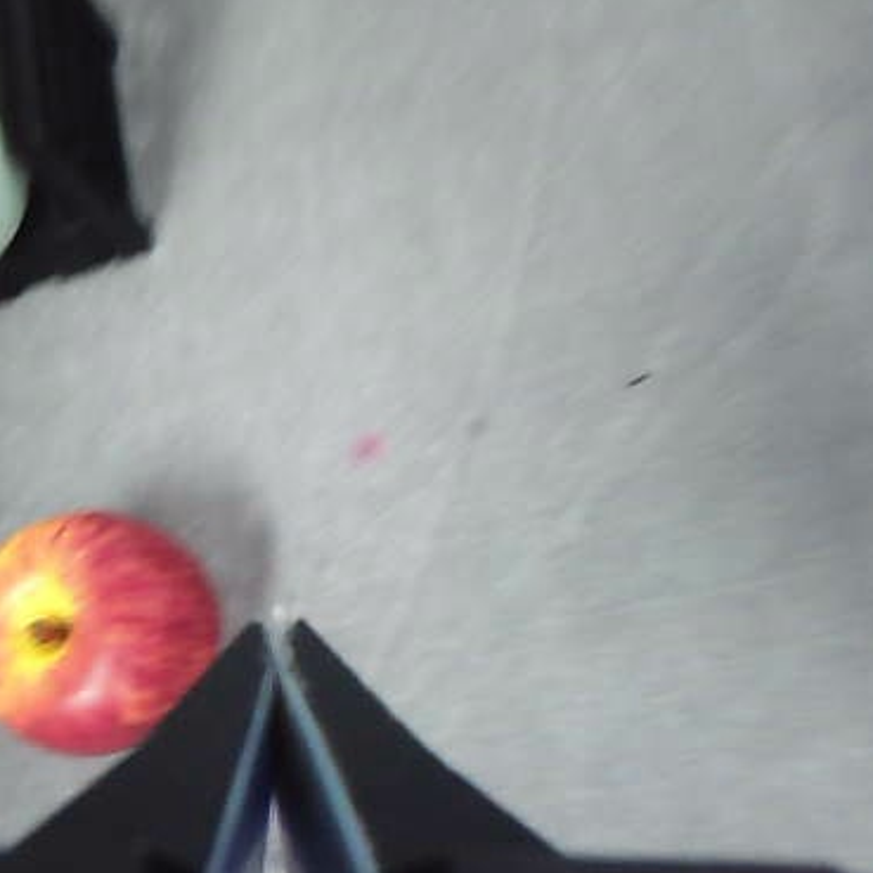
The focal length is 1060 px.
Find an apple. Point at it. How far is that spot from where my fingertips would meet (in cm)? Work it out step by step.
Where the fingertips would meet: pixel (280, 647), depth ~ 13.4 cm
Apple: pixel (91, 623), depth ~ 30.1 cm
Forward = object depth - fingertip depth = 30.1 - 13.4 = 16.7 cm
Right of the fingertips ~ -5.4 cm
Down from the fingertips ~ 2.6 cm
Total distance = sqrt(forward**2 + right**2 + down**2) = sqrt(16.7**2 + (-5.4)**2 + 2.6**2) = 17.7 cm
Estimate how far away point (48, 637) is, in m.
0.31
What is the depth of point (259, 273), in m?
0.40
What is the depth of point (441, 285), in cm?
37.1
